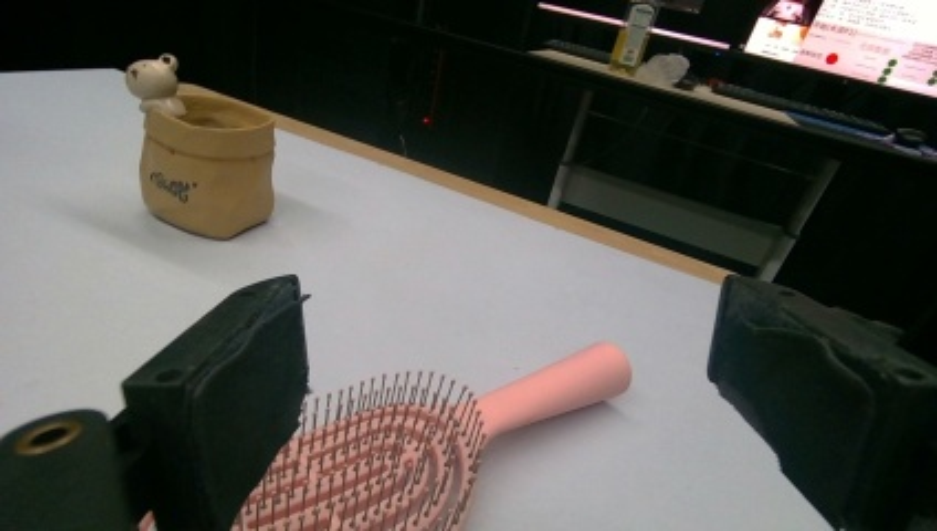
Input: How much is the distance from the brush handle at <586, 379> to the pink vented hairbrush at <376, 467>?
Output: About 11.0 cm.
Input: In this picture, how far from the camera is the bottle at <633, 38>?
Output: About 118.1 cm.
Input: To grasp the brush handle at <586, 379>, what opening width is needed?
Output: About 2.1 cm.
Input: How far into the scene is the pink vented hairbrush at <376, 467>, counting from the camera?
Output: About 18.0 cm.
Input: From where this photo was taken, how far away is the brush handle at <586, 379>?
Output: About 23.5 cm.
